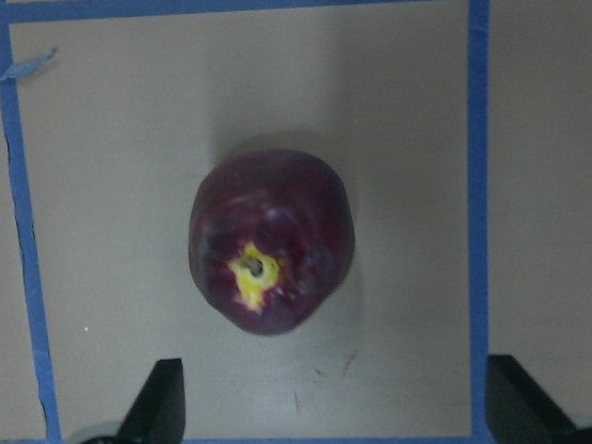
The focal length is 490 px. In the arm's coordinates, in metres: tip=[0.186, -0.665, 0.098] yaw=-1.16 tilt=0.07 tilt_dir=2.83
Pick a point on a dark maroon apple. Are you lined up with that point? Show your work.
Dark maroon apple: at (272, 231)
Going straight down, the gripper lands at: (327, 303)
Gap right in the picture ≈ -0.023 m
Gap up in the picture ≈ 0.034 m
Picture right, in the arm's axes = (cos(yaw), sin(yaw)) = (cos(-1.16), sin(-1.16)) = (0.399, -0.917)
Picture up, in the arm's axes = (-sin(yaw), cos(yaw)) = (0.917, 0.399)
Move = gap right × picture right + gap up × picture up = -0.023 × (0.399, -0.917) + 0.034 × (0.917, 0.399) = (0.022, 0.035) m
Target = tip + move = (0.186, -0.665) + (0.022, 0.035) = (0.208, -0.630) m
Length of the move = √(0.022² + 0.035²) = 0.041 m
Lined up (within 0.02 m)? 0.041 ≥ 0.02, so no
